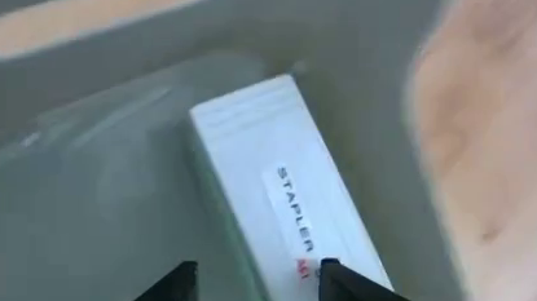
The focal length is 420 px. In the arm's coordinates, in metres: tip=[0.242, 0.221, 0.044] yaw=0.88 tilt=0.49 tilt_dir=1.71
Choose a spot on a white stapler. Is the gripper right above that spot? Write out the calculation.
White stapler: pixel (298, 243)
Spot straight below the gripper: (255, 274)
Gap right in the picture ≈ 0.011 m
Gap up in the picture ≈ 0.008 m
Picture right, in the arm's axes = (cos(yaw), sin(yaw)) = (cos(0.88), sin(0.88)) = (0.637, 0.771)
Picture up, in the arm's axes = (-sin(yaw), cos(yaw)) = (-0.771, 0.637)
Move = gap right * picture right + gap up * picture up = 0.011 * (0.637, 0.771) + 0.008 * (-0.771, 0.637) = (0.001, 0.014) m
Goal = tip + move = (0.242, 0.221) + (0.001, 0.014) = (0.243, 0.235) m
Length of the move = sqrt(0.001^2 + 0.014^2) = 0.014 m
Lined up (within 0.02 m)? 0.014 < 0.02, so yes
